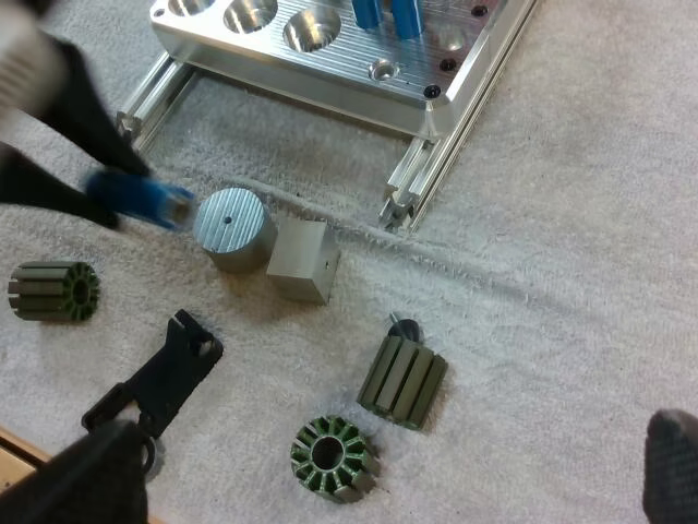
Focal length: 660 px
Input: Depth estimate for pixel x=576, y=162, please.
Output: 43.2 centimeters
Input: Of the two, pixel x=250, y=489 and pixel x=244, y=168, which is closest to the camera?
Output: pixel x=250, y=489
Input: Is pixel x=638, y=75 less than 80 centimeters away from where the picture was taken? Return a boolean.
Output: true
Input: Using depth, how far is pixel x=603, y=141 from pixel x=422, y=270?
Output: 14.6 centimeters
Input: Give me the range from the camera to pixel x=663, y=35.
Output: 46.1 centimeters
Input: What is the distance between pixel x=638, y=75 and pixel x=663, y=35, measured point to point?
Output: 3.9 centimeters
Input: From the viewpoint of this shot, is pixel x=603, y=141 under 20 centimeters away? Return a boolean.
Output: false
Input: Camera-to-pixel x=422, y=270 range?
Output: 42.1 centimeters
